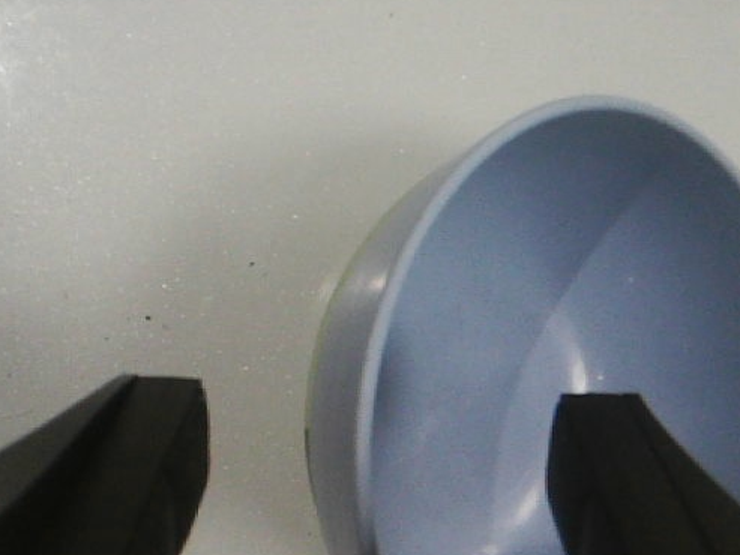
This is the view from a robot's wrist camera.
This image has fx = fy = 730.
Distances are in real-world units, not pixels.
The estimated distance from the point at x=150, y=534 to the point at x=377, y=434 is 11.6 cm.
Relative to the camera, the point at x=89, y=29 sits at a depth of 21.7 cm.
In the comparison between the point at x=715, y=116 and the point at x=703, y=423, the closer to the camera is the point at x=703, y=423.
The camera's distance to the point at x=150, y=534 comes out to 8.7 cm.
The point at x=623, y=345 is at a depth of 20.9 cm.
distance from the point at x=703, y=423 to the point at x=89, y=29 is roughly 20.6 cm
The camera is separated from the point at x=635, y=146 by 17.4 cm.
